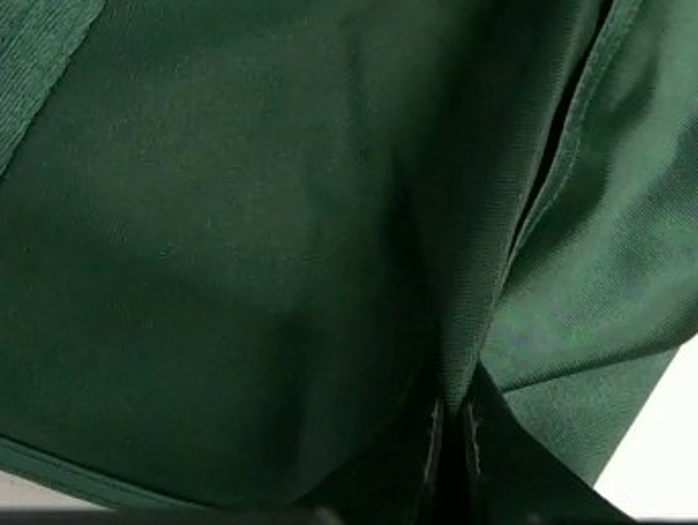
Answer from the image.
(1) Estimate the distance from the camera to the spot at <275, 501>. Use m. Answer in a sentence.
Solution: Along the camera's viewing axis, the spot at <275, 501> is 0.168 m out.
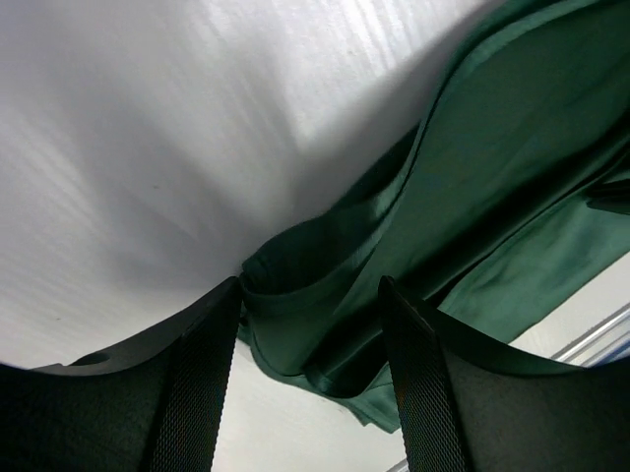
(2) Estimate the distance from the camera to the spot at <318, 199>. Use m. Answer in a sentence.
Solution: Along the camera's viewing axis, the spot at <318, 199> is 0.145 m out.
